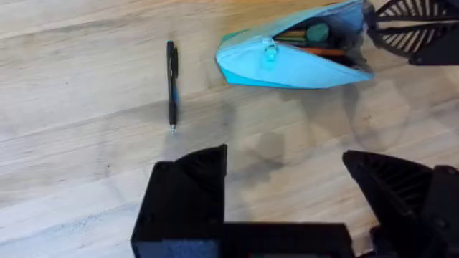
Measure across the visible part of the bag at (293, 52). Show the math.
Real size: about 23.0 cm
Endpoints: (219, 67), (362, 39)
Size in the image = sqrt((362 - 219)^2 + (67 - 39)^2) = 146 px
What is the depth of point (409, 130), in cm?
49.1
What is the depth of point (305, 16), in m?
0.343
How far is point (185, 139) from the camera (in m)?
0.414
